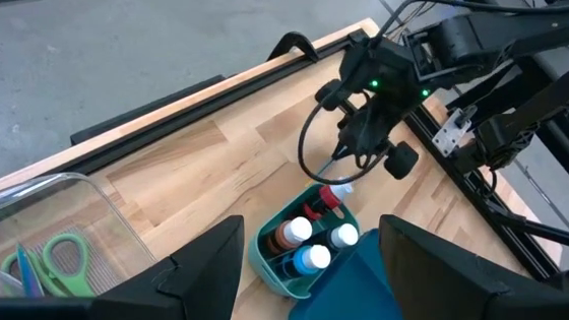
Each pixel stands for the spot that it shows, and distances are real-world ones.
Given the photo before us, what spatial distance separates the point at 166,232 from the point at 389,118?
34.0cm

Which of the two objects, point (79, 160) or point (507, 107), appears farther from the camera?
point (507, 107)

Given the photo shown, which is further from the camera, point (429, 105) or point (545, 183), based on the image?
point (545, 183)

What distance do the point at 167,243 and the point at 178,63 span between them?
4.471ft

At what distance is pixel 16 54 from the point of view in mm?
1261

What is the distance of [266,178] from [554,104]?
0.479 meters

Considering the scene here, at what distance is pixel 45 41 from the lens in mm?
1335

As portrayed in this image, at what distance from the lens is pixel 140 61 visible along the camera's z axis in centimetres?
149.7

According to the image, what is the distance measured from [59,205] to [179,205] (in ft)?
0.435

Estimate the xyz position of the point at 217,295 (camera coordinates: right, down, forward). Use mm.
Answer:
(-16, 32, 77)

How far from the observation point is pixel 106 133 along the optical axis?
41.6 centimetres

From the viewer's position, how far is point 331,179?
1.864 ft

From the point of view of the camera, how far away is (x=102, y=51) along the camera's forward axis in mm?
1431

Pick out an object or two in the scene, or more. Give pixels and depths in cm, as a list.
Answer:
- red-capped bottle [334,195]: 45.5 cm

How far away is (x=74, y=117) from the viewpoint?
125.5 centimetres

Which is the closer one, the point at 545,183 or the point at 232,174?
the point at 232,174

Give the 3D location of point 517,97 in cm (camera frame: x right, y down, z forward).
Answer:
(73.5, -19.8, 103.7)

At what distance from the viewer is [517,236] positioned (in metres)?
0.727
